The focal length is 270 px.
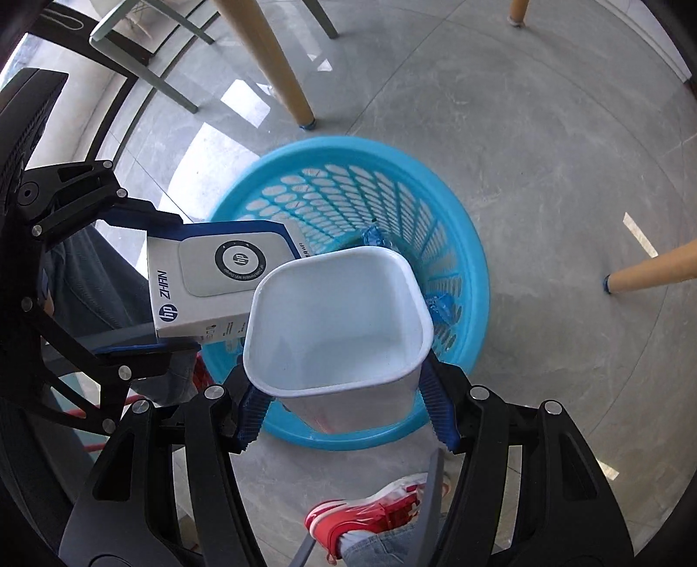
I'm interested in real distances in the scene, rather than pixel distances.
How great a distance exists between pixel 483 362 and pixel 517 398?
0.341 ft

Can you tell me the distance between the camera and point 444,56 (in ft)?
1.325

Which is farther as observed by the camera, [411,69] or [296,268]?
[411,69]

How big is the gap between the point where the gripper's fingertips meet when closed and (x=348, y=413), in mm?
41

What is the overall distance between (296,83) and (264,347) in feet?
1.365

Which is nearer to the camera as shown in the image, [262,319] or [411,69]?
[262,319]

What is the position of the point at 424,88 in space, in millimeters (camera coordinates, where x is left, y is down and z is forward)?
(-155, -371, 419)

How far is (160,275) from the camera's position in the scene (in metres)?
0.120

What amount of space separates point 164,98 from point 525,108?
116.4cm

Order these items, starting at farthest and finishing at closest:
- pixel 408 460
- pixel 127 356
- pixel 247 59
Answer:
pixel 247 59 > pixel 408 460 > pixel 127 356

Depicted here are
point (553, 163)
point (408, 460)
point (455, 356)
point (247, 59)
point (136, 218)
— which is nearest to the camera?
point (136, 218)

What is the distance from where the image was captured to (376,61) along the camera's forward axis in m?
0.447

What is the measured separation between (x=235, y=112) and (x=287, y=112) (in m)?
0.172

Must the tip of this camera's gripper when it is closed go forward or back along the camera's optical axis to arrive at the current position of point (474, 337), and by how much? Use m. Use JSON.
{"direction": "forward", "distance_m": 0.038}

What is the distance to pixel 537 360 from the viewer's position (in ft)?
1.184

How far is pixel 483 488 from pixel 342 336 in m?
0.101

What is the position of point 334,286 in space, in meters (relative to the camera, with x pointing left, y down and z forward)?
(0.005, 0.004, 0.120)

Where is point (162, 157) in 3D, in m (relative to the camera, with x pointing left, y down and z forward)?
(0.582, -0.377, 0.638)

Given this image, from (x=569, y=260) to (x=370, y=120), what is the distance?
1.468 feet

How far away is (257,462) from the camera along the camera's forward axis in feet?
1.690

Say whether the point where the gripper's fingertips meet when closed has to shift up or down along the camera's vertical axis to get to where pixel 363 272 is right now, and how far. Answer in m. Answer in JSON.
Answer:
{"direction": "up", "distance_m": 0.038}

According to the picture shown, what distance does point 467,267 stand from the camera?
0.176m

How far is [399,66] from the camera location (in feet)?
1.419

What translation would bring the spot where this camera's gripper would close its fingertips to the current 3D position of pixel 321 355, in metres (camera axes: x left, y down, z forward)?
(0.014, 0.003, 0.000)

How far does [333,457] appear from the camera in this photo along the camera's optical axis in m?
0.461

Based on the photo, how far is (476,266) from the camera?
16.7 cm

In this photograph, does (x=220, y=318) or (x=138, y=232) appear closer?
(x=220, y=318)
